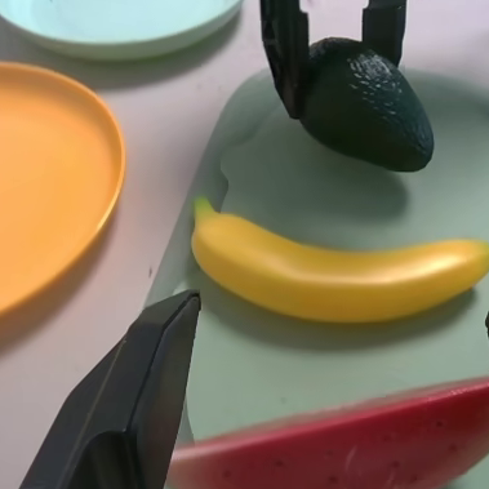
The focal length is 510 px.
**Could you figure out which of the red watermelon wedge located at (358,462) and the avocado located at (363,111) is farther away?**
the avocado

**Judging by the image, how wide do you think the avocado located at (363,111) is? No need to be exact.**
7 centimetres

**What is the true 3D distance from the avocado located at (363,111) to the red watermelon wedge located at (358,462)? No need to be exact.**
19 centimetres

